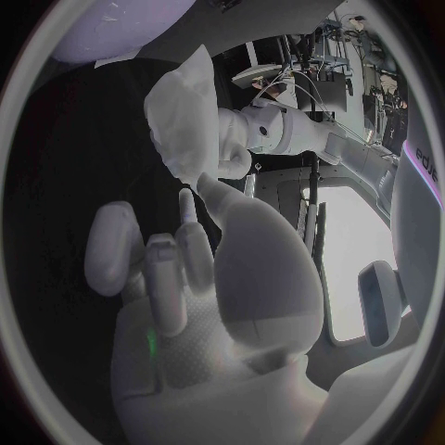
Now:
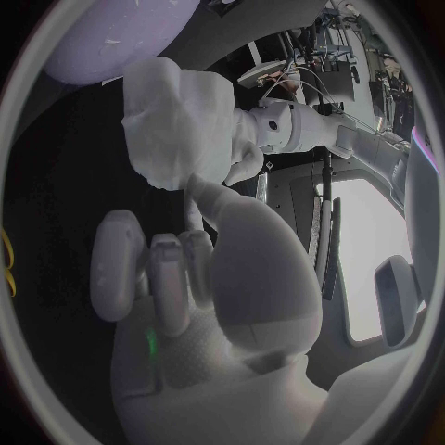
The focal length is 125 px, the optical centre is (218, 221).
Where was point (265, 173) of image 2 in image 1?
[253, 174]
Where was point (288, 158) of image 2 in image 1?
[277, 159]
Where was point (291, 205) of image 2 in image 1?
[277, 207]
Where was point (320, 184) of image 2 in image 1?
[306, 188]
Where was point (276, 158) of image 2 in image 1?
[265, 160]
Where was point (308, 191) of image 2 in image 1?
[294, 194]
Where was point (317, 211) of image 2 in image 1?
[303, 214]
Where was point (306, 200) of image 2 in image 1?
[292, 203]
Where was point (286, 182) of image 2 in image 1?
[273, 184]
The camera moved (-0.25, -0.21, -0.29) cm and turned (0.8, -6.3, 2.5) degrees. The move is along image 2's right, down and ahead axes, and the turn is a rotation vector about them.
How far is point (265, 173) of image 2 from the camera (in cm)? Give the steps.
In image 1: (253, 174)
Lens distortion: too large to triangulate
Depth ≈ 295.3 cm
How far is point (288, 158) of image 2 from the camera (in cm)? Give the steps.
In image 1: (277, 159)
Lens distortion: too large to triangulate
Depth ≈ 244.6 cm
